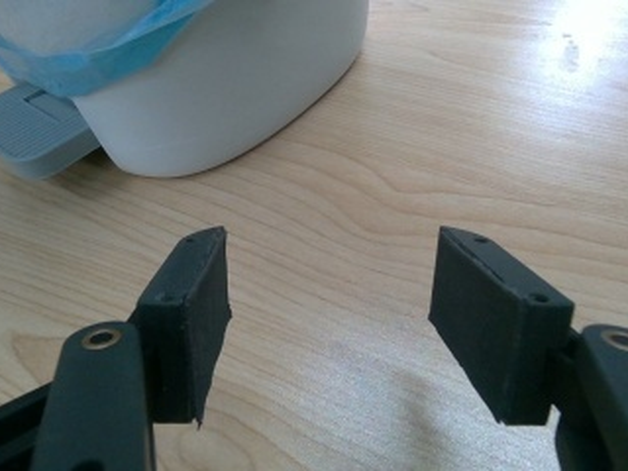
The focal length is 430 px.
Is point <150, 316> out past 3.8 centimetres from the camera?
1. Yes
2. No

1

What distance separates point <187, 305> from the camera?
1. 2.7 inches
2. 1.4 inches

1

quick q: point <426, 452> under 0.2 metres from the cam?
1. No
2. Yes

2

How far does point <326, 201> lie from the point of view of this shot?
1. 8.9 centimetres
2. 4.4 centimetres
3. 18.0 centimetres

3

